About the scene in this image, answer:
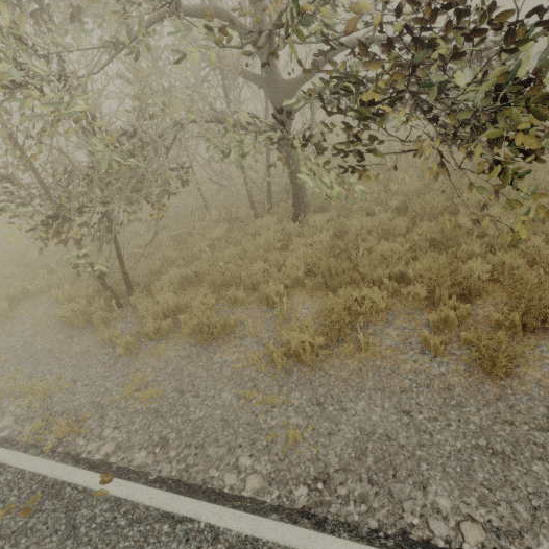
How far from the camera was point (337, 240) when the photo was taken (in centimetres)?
753

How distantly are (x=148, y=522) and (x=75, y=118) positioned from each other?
4.30 m

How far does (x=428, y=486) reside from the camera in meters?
3.21

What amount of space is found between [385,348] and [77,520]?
13.5 feet

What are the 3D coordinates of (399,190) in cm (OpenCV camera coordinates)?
(318, -215, 869)

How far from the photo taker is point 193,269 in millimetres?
7646

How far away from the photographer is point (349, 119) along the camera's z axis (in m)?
17.5

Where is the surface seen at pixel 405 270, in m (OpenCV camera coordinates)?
(2.34, -0.06, 6.07)

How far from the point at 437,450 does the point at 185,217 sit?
941 centimetres

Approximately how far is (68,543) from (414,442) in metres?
3.61

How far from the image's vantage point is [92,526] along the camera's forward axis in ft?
10.6

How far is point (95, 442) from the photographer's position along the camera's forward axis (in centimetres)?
426

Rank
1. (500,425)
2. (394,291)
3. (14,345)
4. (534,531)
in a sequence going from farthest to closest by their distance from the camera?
1. (14,345)
2. (394,291)
3. (500,425)
4. (534,531)

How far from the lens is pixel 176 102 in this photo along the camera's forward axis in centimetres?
585

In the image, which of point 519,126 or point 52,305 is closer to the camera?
point 519,126

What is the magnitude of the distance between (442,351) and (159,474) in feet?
12.4

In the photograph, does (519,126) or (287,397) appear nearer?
(519,126)

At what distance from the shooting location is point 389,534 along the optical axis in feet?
9.50

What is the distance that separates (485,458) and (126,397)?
4.53 meters

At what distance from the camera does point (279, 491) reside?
133 inches

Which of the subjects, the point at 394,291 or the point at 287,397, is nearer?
the point at 287,397

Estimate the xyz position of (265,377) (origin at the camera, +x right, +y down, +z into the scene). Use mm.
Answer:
(-131, 1456, 4702)

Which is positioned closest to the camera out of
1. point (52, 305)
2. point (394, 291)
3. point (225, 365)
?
point (225, 365)
